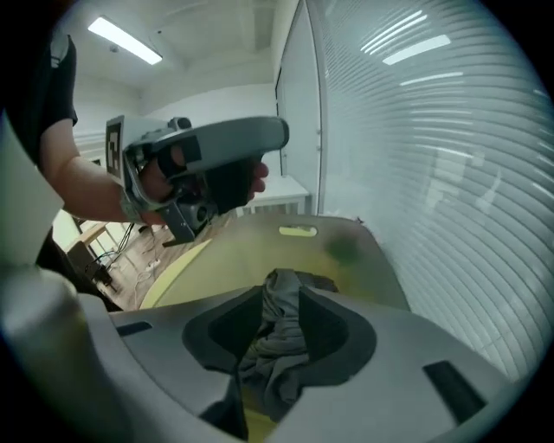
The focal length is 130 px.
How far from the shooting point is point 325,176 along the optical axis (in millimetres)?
731

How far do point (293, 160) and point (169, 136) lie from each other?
1491mm

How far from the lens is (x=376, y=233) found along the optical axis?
39.1cm

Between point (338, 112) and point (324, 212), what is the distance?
574 millimetres

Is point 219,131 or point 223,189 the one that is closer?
point 219,131

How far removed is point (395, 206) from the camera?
0.302m

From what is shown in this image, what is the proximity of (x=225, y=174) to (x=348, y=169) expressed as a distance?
558 millimetres

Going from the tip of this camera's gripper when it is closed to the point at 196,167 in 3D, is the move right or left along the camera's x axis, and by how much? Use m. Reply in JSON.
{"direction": "left", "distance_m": 0.056}

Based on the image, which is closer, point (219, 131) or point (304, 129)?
point (219, 131)

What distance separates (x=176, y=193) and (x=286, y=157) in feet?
5.955

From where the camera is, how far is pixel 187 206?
4.60 inches

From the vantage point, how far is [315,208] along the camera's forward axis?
87.9 centimetres

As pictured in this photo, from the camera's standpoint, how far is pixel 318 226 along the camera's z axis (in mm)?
263

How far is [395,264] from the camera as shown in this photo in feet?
1.015

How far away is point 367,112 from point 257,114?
2514 millimetres

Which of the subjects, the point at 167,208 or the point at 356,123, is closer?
the point at 167,208

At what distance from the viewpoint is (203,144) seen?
8.1 centimetres

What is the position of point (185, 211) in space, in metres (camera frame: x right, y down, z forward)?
(-0.095, -0.011, 0.119)

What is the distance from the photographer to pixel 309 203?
1.045 metres

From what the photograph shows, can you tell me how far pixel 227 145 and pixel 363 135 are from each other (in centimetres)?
50.9

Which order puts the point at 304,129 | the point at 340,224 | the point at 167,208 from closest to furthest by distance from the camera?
the point at 167,208
the point at 340,224
the point at 304,129

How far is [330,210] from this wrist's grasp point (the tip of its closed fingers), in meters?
0.728

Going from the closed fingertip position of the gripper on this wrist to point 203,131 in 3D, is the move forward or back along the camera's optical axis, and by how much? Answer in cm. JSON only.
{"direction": "back", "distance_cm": 3.0}

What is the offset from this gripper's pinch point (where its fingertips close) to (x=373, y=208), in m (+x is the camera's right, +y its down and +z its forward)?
(0.338, -0.103, 0.291)

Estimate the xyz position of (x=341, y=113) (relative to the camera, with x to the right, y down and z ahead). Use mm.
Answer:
(278, -478, 446)

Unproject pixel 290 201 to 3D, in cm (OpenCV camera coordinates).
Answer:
(9.4, -16.4, 100.2)

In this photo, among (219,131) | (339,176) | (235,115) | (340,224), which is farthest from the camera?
(235,115)
